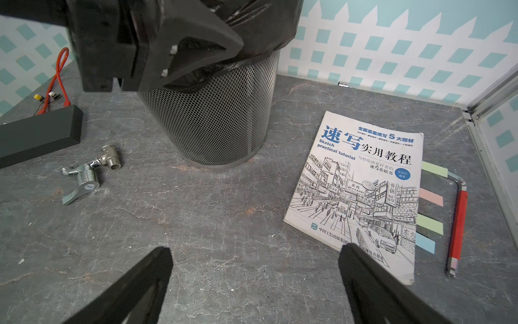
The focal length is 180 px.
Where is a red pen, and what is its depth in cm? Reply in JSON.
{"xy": [457, 233], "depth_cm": 30.1}
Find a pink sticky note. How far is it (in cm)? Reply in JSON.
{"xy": [427, 195], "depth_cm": 34.4}
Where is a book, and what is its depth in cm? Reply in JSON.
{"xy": [355, 199], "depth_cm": 34.1}
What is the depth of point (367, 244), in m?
0.301
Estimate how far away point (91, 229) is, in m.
0.317
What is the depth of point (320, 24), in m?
0.431
